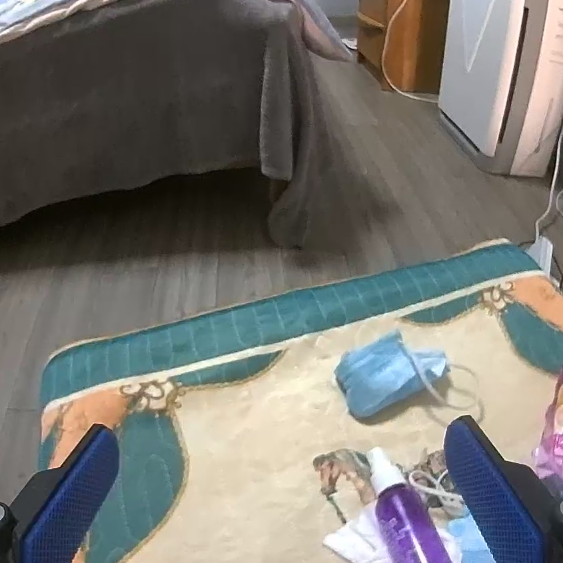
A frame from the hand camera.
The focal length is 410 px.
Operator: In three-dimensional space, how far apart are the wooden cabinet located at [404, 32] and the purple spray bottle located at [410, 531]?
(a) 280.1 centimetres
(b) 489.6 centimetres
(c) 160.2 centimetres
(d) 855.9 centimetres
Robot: c
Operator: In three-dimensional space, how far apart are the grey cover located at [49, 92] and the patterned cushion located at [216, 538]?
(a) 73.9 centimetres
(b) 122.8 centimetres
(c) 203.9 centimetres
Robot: a
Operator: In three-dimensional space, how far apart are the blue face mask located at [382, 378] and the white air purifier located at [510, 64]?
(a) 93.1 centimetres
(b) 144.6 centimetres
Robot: a
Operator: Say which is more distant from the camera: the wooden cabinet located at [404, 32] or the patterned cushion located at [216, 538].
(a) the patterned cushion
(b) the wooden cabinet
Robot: b
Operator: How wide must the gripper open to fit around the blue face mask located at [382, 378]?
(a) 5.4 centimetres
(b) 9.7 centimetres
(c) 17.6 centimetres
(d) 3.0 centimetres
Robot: a
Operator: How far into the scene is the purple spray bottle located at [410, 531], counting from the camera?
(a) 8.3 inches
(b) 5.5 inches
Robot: a
